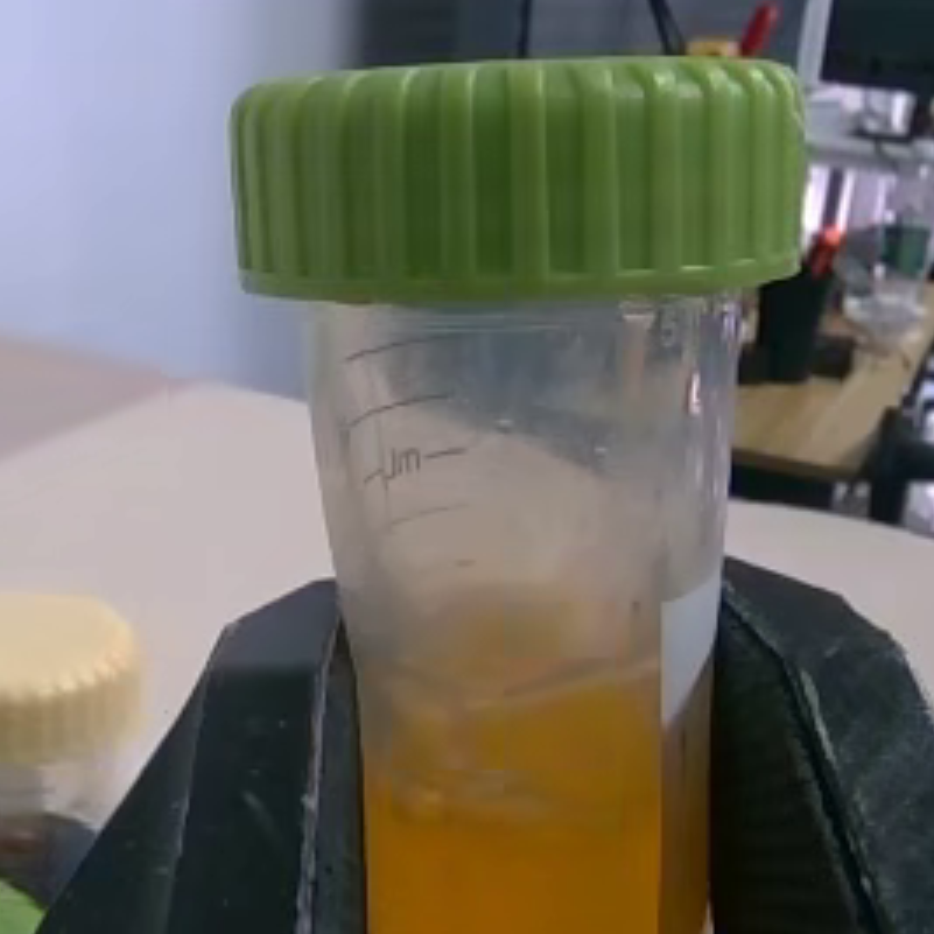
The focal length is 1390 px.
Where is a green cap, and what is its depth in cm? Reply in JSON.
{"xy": [526, 176], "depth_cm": 7.0}
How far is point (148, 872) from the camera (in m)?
0.066
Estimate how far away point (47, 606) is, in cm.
20.6
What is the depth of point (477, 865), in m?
0.085
